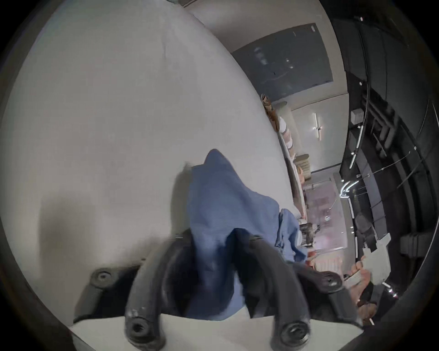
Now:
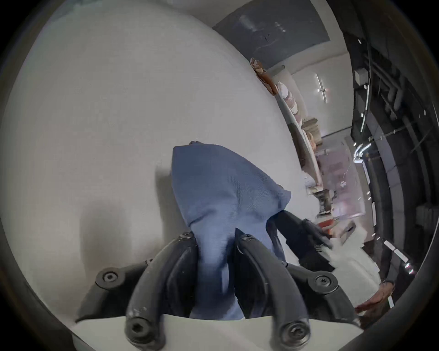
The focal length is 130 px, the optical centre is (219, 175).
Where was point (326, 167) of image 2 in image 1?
[312, 201]
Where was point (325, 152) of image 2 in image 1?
[313, 187]
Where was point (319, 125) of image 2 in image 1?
[309, 161]
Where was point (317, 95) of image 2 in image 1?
[312, 132]
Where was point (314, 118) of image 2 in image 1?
[306, 154]
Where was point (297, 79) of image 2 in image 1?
[296, 116]
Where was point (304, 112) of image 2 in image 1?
[298, 147]
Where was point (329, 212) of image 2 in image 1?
[311, 244]
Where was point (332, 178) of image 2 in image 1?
[316, 212]
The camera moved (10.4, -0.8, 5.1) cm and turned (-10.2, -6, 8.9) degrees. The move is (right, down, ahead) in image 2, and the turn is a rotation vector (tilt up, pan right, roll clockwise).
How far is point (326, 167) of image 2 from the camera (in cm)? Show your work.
In image 1: (312, 201)
Lens distortion: too large to triangulate
Depth by eye: about 534.4 cm
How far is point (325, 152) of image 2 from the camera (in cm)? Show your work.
In image 1: (313, 187)
Lens distortion: too large to triangulate
Depth by eye: about 530.9 cm
